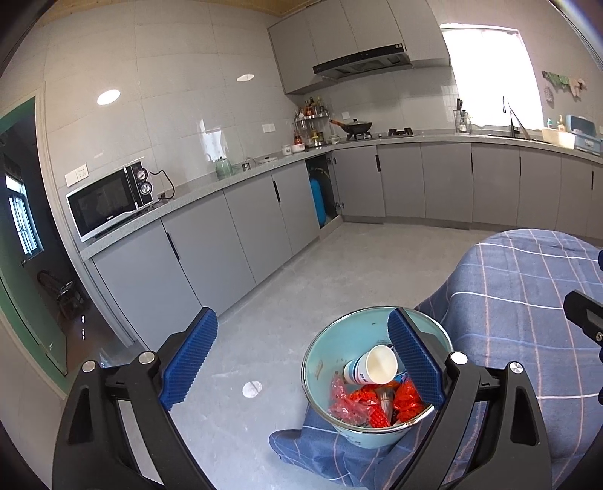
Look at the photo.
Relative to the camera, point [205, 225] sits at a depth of 1.14 m.
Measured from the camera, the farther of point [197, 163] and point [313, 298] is point [197, 163].
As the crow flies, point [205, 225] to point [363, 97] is 2.11 m.
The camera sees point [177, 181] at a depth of 1.51 m.
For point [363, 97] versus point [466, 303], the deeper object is point [363, 97].
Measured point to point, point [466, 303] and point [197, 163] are 1.86 m apart.
